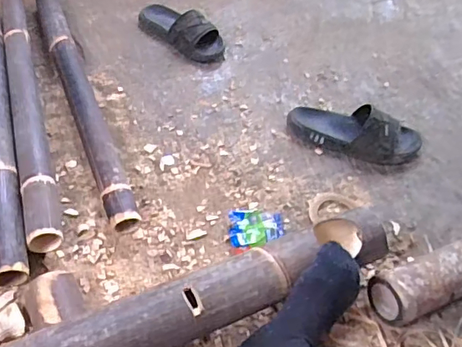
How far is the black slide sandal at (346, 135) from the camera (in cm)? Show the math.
Edges: (290, 111), (420, 149)
Real span ≈ 27.2 cm
Span in pixels = √((420 − 290)² + (149 − 111)²) = 135 px
Focal length ≈ 490 px
Distance = focal length × real span / span in pixels = 490 × 27.2 / 135 = 98.7 cm
